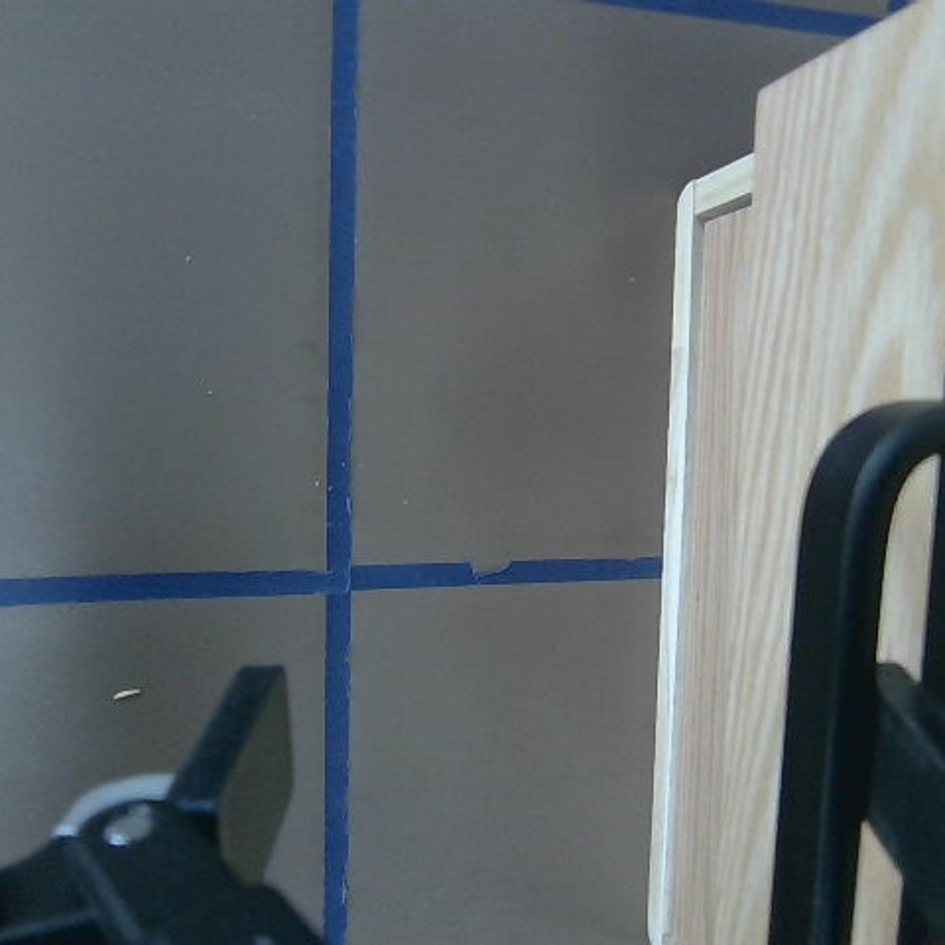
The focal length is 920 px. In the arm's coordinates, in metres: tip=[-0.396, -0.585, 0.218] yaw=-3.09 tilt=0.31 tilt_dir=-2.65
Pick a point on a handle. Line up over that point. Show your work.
Handle: at (825, 690)
Going straight down, the gripper lands at: (385, 528)
Gap right in the picture ≈ 0.030 m
Gap up in the picture ≈ 0.007 m (as if seen from straight overhead; perspective puts the point's pixel below the landing spot)
Picture right, in the arm's axes = (cos(yaw), sin(yaw)) = (cos(-3.09), sin(-3.09)) = (-0.999, -0.052)
Picture up, in the arm's axes = (-sin(yaw), cos(yaw)) = (0.052, -0.999)
Move = gap right × picture right + gap up × picture up = 0.030 × (-0.999, -0.052) + 0.007 × (0.052, -0.999) = (-0.030, -0.009) m
New position = tip + move = (-0.396, -0.585) + (-0.030, -0.009) = (-0.426, -0.594) m
Distance to move = √((-0.030)² + (-0.009)²) = 0.031 m
Already lined up (within 0.02 m)? 0.031 ≥ 0.02, so no
